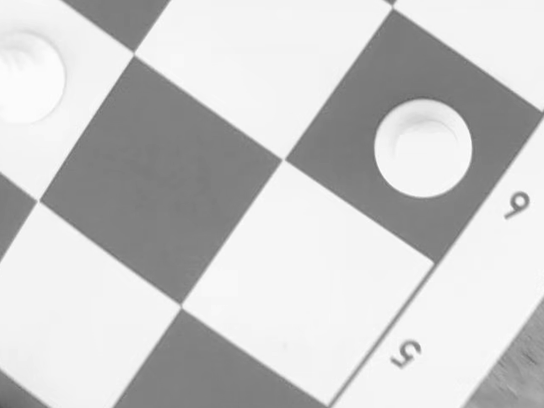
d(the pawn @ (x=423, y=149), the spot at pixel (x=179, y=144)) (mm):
49
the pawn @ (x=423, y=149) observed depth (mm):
197
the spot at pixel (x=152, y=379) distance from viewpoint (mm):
215
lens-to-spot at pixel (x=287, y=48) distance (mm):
204
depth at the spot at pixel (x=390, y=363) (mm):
210
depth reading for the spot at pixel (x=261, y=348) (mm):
212
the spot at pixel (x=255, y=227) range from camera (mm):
209
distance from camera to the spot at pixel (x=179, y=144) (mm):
209
